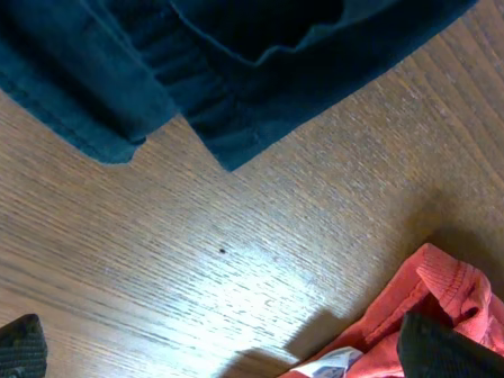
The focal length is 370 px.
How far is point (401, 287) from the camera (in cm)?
18.7
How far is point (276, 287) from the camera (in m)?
0.179
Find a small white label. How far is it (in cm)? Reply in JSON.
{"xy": [325, 370], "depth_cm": 20.4}
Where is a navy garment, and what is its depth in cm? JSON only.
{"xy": [107, 63], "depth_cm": 9.0}
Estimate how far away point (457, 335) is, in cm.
7.7
